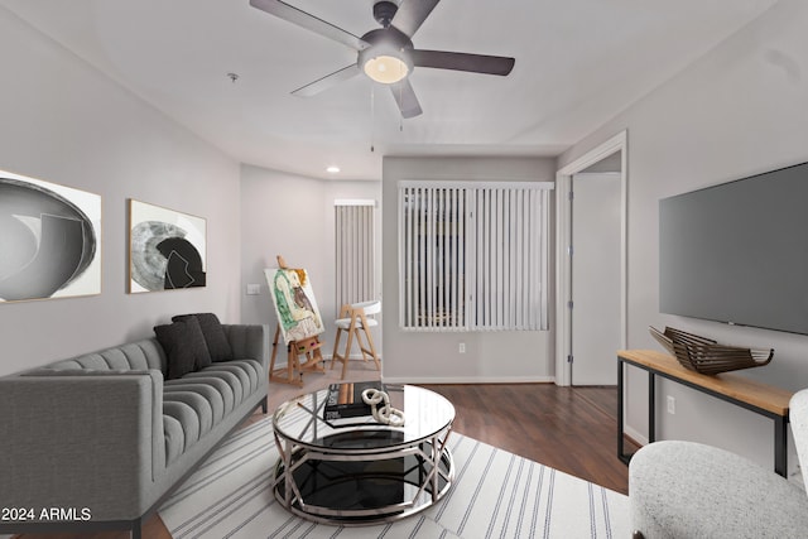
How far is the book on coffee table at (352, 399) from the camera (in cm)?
247.9
